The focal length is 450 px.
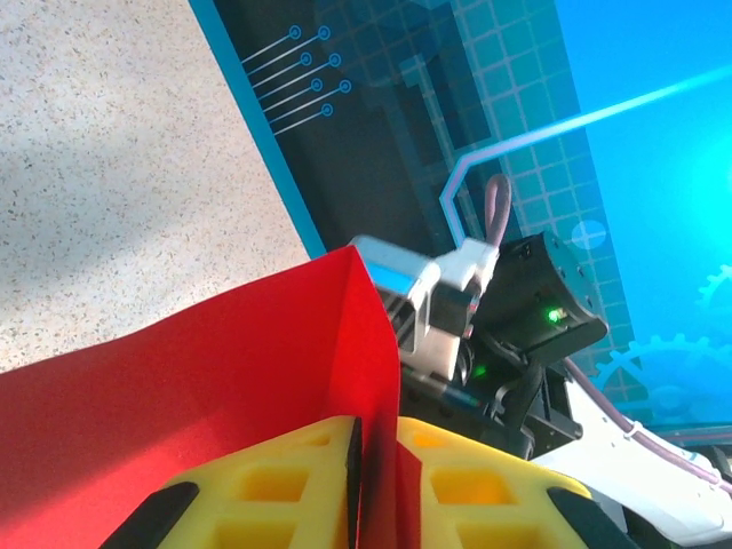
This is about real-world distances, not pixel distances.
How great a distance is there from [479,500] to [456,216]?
2.014 feet

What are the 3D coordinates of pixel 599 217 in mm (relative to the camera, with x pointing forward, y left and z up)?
(596, -315, 75)

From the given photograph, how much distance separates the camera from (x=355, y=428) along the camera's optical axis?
82mm

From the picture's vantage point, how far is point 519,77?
22.01 inches

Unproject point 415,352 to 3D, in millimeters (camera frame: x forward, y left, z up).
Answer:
(214, -24, -38)

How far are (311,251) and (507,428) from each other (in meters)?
0.539

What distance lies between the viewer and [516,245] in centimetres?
25.3

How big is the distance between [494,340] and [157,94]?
17.27 inches

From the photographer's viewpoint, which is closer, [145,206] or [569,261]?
[569,261]

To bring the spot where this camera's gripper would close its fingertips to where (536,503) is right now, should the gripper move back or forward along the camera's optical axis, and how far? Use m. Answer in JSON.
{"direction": "back", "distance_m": 0.036}

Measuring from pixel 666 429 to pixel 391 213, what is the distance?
1.820 feet

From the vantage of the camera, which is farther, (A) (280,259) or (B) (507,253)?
(A) (280,259)

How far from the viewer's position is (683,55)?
0.493 meters

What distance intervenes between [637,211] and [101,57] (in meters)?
0.641

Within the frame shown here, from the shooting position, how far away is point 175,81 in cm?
50.7

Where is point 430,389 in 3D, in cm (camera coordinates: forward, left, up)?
(20.4, -3.0, -5.3)

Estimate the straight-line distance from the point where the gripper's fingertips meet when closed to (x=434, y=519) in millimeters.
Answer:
40

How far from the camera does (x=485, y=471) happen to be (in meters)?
0.067

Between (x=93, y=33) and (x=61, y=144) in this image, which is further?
(x=93, y=33)

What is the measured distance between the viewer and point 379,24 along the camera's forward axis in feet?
1.914

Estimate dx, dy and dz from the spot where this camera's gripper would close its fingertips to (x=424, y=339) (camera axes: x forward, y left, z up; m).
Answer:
(0.109, -0.025, 0.005)

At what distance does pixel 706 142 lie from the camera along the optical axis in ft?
1.715

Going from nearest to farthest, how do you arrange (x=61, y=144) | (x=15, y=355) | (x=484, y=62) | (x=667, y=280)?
(x=15, y=355) < (x=61, y=144) < (x=484, y=62) < (x=667, y=280)

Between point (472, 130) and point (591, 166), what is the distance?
0.160 meters

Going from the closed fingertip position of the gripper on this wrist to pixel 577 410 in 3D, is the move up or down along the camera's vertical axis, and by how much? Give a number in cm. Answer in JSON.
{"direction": "down", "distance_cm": 6.5}

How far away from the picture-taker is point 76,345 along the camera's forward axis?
1.110 feet

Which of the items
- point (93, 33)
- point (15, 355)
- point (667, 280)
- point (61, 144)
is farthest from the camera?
point (667, 280)
